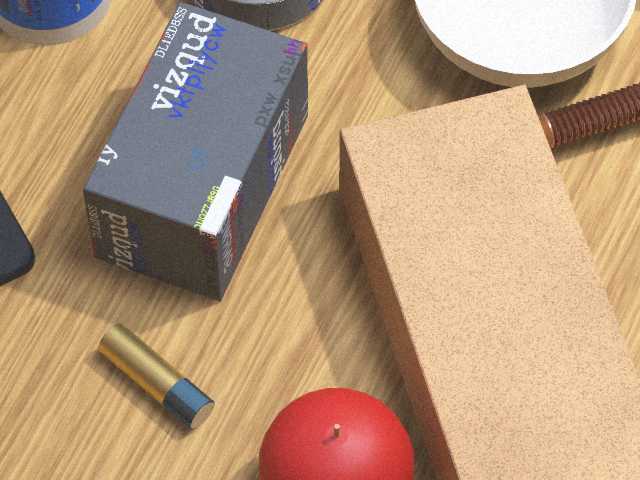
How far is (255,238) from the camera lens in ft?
4.12

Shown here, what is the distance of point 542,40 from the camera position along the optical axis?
4.308 ft

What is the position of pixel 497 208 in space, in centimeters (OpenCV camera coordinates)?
(8.8, -1.6, 119.6)

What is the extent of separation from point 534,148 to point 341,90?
0.14 meters

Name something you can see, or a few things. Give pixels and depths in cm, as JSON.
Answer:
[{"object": "battery", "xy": [156, 376], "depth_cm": 119.8}]

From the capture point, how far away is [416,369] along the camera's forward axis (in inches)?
45.97

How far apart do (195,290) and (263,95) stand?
0.11m

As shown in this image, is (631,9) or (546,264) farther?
(631,9)

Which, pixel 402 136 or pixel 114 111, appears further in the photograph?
pixel 114 111

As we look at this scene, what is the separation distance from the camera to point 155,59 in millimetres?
1227

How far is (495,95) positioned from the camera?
1229mm

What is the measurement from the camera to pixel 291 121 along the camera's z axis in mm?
1258

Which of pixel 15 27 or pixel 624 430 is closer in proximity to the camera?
pixel 624 430

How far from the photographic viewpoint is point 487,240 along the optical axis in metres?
1.19

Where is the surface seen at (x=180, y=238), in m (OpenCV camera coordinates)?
(-0.069, -0.001, 1.194)

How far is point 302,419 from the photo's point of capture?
113.4 cm

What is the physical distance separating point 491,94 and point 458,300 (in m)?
0.12

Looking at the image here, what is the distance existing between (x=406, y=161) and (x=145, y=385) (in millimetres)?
173
